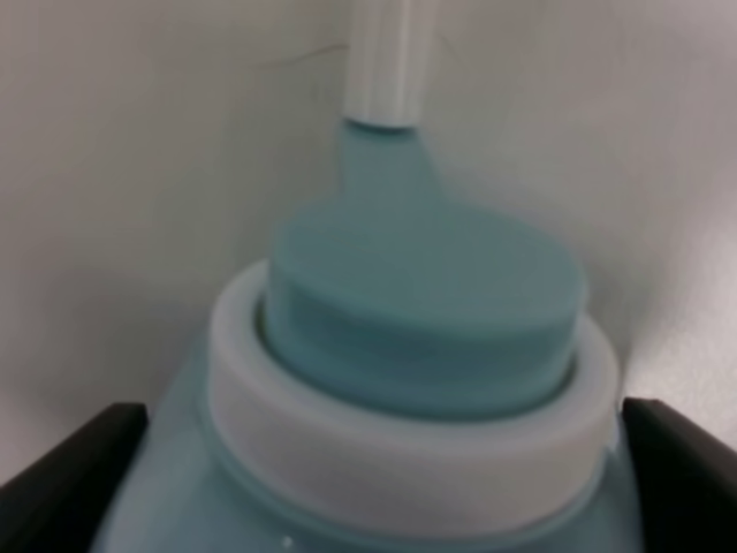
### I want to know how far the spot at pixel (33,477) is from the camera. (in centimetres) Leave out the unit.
9.1

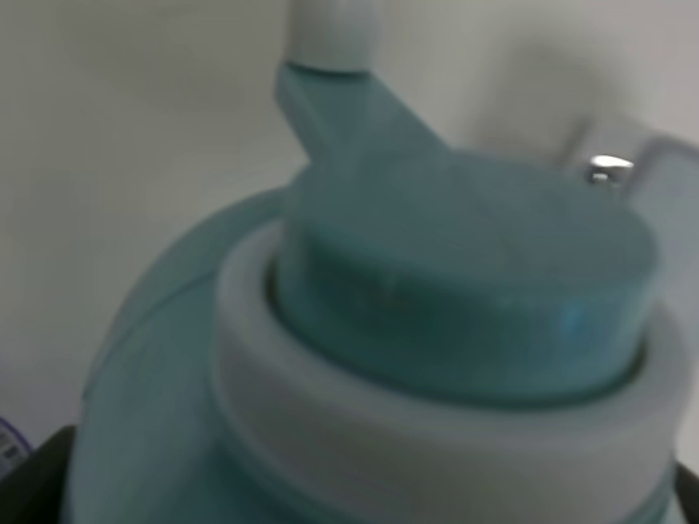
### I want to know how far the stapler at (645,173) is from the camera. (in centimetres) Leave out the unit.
25.5

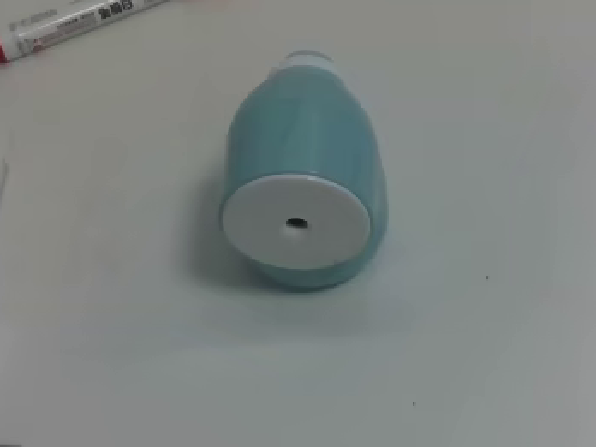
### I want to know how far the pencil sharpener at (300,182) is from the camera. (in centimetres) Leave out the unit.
39.3

